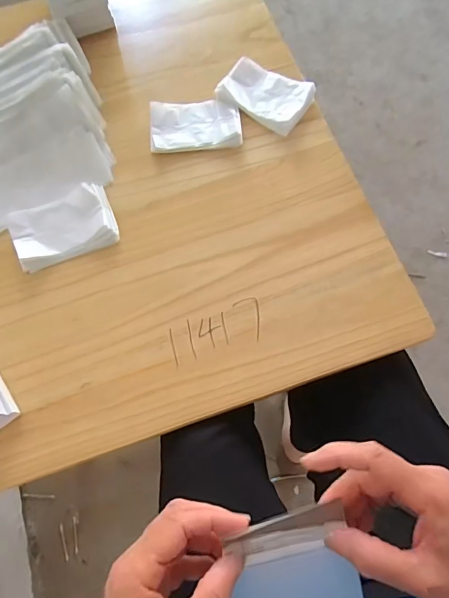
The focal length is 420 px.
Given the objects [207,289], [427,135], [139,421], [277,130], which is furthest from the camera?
[427,135]

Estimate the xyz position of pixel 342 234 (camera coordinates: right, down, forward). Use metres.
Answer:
(0.152, -0.083, 0.539)

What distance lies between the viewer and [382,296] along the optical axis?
51.2 centimetres

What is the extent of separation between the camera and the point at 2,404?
46.2 cm

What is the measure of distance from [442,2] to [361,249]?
121.8 cm

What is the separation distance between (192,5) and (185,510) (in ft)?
2.416

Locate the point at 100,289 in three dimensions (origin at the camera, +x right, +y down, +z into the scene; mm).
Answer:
(-159, -12, 532)

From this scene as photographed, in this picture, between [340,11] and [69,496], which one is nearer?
[69,496]

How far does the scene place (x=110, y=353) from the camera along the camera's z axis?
0.510m

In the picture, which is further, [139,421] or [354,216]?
[354,216]

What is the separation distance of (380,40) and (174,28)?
83.7cm

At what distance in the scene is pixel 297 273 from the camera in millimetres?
534

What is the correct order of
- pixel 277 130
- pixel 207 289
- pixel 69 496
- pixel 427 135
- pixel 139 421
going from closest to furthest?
pixel 139 421 < pixel 207 289 < pixel 277 130 < pixel 69 496 < pixel 427 135

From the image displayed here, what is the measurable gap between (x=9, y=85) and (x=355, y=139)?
35.82 inches

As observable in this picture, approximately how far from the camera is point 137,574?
0.784 feet

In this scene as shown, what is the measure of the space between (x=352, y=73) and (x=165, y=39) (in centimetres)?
75.0

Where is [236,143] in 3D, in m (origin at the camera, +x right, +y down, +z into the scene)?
(0.018, -0.221, 0.591)

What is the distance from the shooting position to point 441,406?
0.881 m

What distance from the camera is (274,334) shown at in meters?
0.507

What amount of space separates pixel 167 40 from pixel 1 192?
0.356 metres

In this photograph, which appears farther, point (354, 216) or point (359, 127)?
point (359, 127)

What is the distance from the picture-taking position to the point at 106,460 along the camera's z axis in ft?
2.980

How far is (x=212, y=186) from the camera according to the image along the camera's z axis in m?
0.570
